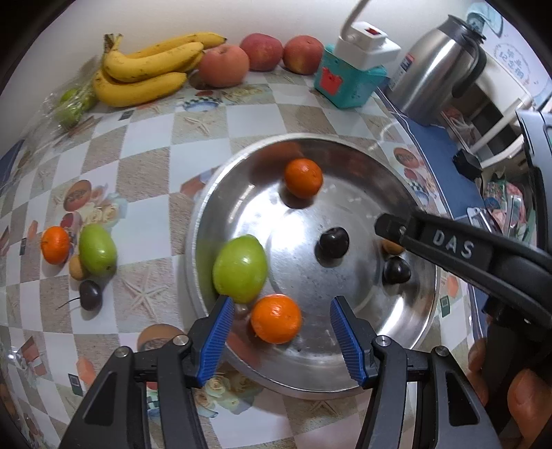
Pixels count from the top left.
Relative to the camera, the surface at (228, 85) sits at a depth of 22.7 centimetres.
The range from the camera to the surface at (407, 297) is 18.2 centimetres.
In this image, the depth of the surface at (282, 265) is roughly 17.7 centimetres.
